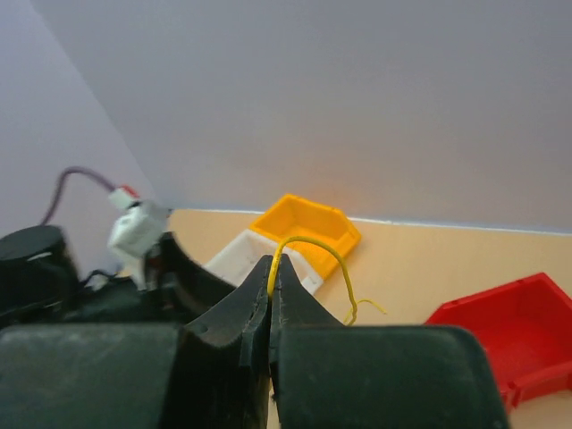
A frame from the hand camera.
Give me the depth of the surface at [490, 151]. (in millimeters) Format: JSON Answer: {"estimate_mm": 543}
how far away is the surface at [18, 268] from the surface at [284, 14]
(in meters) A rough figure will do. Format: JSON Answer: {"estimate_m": 0.47}
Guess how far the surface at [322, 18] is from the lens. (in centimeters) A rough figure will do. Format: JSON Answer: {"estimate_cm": 50}
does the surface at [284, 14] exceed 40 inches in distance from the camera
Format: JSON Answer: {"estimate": false}
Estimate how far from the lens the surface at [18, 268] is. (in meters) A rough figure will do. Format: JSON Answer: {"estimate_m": 0.28}
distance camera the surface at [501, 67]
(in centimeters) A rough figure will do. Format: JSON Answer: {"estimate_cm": 46}
